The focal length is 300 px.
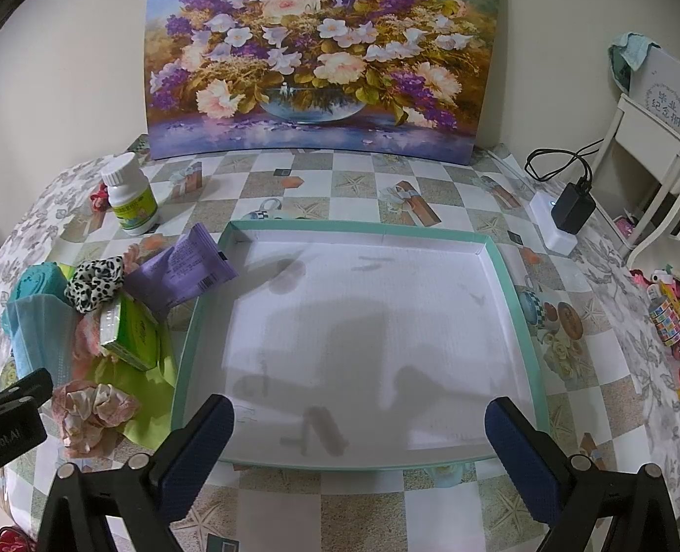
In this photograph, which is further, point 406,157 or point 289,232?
point 406,157

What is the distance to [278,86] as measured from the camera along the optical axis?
16.24 inches

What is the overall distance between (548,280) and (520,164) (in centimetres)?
35.8

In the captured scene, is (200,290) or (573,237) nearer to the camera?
(200,290)

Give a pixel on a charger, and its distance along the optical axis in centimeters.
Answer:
(568, 213), 32.8 centimeters

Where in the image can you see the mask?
(36, 341)

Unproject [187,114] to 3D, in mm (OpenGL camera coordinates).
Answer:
(-268, 289, -428)

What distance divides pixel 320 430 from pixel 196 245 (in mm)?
174

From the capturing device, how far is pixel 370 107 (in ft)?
1.43

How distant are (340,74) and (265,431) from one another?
48.5cm

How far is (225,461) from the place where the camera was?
0.18 metres

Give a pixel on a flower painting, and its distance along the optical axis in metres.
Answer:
(321,60), 0.388 metres

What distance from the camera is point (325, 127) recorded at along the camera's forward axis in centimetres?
45.8

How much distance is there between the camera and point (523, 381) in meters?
0.23

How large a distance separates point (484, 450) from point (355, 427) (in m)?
0.11

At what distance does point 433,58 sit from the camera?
1.233 feet

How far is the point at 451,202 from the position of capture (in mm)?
399

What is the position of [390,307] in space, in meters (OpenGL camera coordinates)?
(0.048, -0.029, -0.279)

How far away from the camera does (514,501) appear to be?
162 millimetres

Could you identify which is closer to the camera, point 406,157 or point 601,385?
point 601,385
